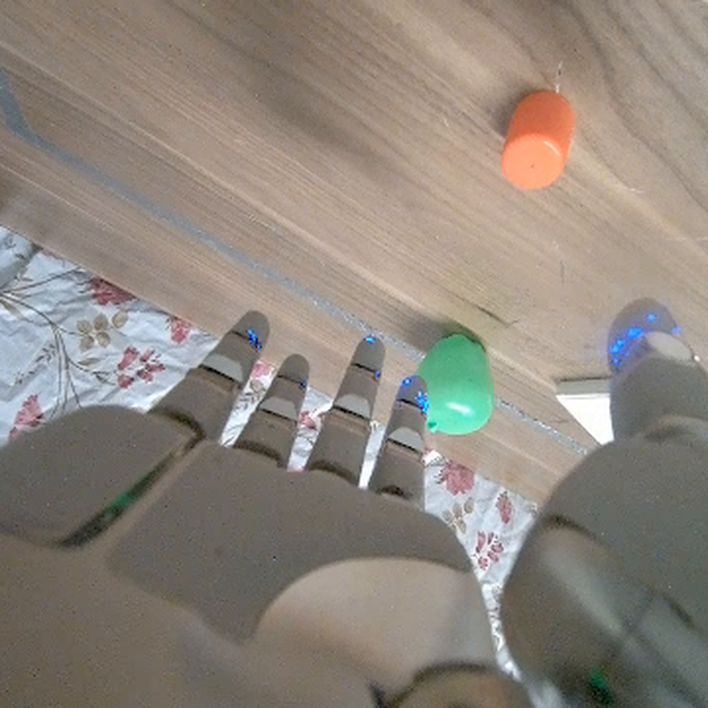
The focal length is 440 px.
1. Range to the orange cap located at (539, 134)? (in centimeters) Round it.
I'd estimate 17 cm.
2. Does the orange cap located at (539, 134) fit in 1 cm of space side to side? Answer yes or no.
No.
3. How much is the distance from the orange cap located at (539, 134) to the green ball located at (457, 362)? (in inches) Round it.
8 in or so.
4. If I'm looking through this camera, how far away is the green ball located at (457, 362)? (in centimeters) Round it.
Roughly 35 cm from the viewpoint.
